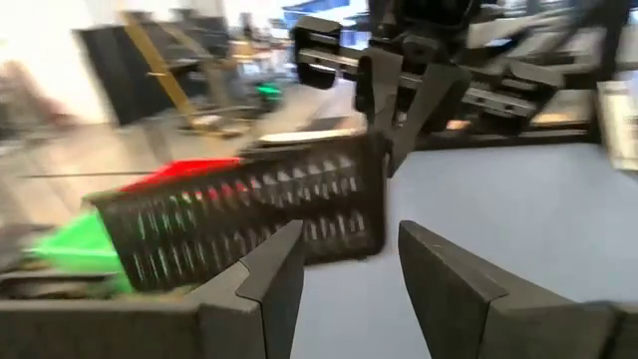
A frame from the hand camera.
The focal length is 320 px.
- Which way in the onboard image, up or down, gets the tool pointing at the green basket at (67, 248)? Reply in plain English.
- Needs to go down.
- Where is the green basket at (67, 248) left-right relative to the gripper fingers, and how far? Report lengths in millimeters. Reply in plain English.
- My estimate is 312mm left.
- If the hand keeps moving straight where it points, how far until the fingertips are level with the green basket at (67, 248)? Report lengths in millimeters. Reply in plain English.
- Roughly 230mm ahead of the tips.
